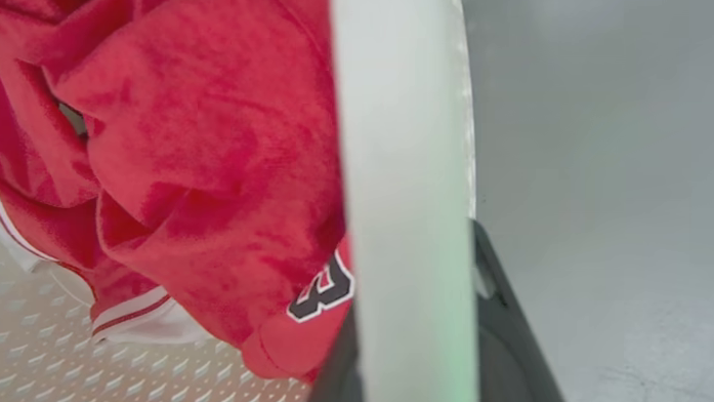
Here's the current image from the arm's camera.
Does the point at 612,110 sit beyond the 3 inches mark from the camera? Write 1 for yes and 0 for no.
1
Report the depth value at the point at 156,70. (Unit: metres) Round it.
0.18
